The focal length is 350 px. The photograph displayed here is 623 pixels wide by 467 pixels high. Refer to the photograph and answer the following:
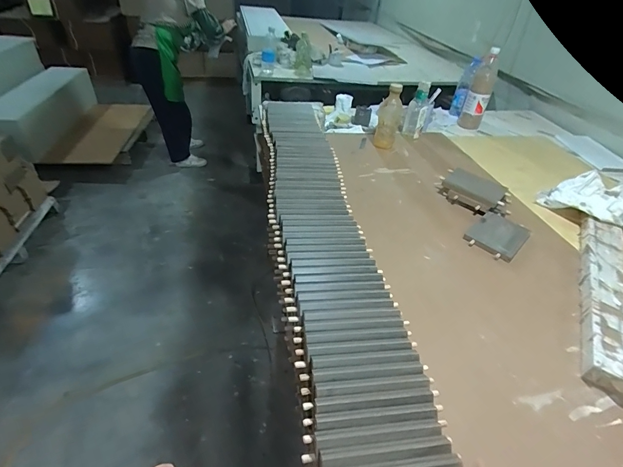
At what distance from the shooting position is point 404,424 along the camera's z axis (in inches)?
16.94

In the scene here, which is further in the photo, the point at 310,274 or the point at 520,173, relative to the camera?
the point at 520,173

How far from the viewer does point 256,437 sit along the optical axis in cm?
136.9

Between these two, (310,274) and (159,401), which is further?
(159,401)

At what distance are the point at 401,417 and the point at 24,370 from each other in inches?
71.64

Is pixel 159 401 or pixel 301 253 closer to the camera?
pixel 301 253

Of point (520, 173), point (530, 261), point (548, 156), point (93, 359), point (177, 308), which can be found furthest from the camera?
point (177, 308)

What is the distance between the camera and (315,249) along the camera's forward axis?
0.668m

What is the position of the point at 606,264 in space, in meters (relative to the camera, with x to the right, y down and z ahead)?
(0.669, 0.070, 0.795)

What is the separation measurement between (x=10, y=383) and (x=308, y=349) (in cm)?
172.1

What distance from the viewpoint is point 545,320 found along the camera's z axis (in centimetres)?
71.4

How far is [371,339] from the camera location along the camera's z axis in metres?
0.522

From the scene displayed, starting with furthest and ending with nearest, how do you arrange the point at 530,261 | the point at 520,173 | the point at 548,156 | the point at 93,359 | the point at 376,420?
the point at 93,359
the point at 548,156
the point at 520,173
the point at 530,261
the point at 376,420

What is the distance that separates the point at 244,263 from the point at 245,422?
0.870 metres

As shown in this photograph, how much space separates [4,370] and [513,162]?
7.554 ft

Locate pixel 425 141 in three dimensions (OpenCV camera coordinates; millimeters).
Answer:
(435, -350, 1338)

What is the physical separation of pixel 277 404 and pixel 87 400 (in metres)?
0.779

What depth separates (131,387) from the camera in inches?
57.09

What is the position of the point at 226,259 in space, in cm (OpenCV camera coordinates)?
(-50.9, 15.8, 209.2)

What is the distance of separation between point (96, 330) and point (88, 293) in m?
0.346

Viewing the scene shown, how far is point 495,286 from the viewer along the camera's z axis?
781mm

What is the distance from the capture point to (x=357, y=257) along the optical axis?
0.651 meters

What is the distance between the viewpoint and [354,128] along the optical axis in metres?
1.364
